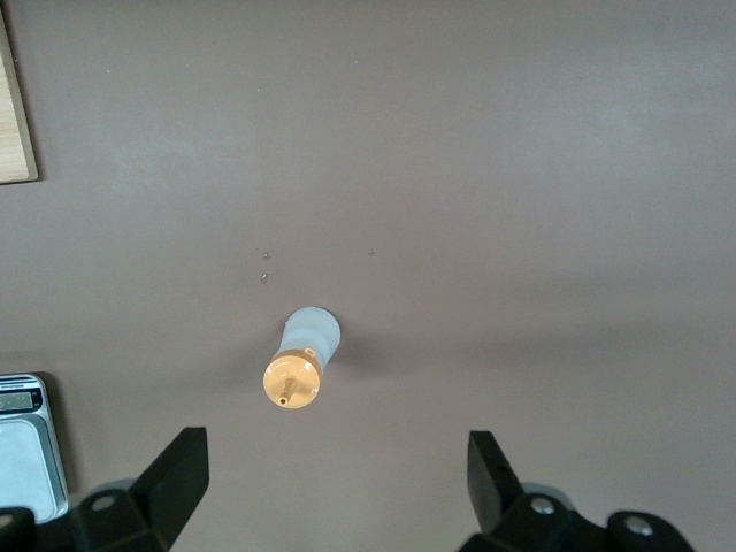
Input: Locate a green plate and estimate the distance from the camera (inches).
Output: Not in the image.
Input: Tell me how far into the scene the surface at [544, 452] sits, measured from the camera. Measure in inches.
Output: 23.7
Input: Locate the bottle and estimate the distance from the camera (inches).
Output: [301, 359], 16.3 in
